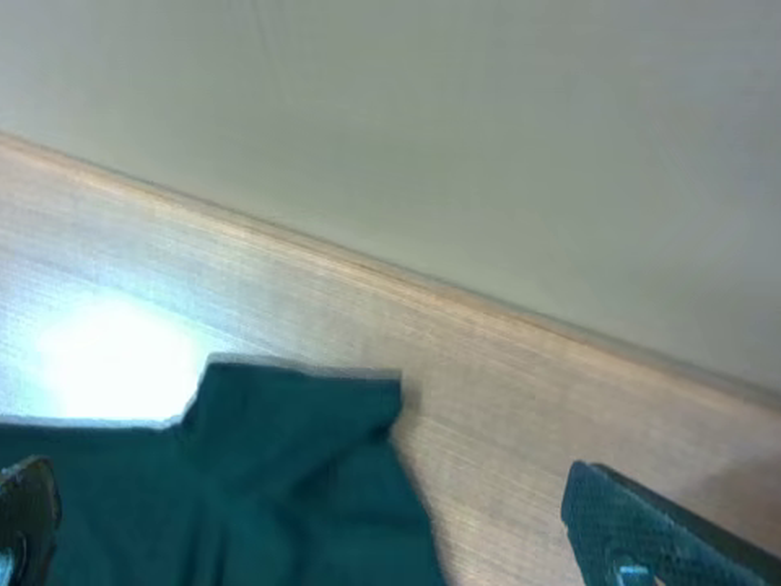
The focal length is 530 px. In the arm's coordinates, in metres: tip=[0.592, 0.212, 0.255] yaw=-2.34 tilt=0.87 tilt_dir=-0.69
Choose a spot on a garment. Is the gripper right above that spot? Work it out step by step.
Garment: pixel (256, 495)
Where the gripper would land: (359, 526)
Error right in the picture ≈ -0.068 m
Error up in the picture ≈ 0.018 m
Picture right, in the arm's axes = (cos(yaw), sin(yaw)) = (cos(-2.34), sin(-2.34)) = (-0.696, -0.718)
Picture up, in the arm's axes = (-sin(yaw), cos(yaw)) = (0.718, -0.696)
Move = error right × picture right + error up × picture up = -0.068 × (-0.696, -0.718) + 0.018 × (0.718, -0.696) = (0.060, 0.036) m
New position = tip + move = (0.592, 0.212) + (0.060, 0.036) = (0.652, 0.248) m
Distance to move = √(0.060² + 0.036²) = 0.070 m
Lined up (within 0.02 m)? 0.070 ≥ 0.02, so no
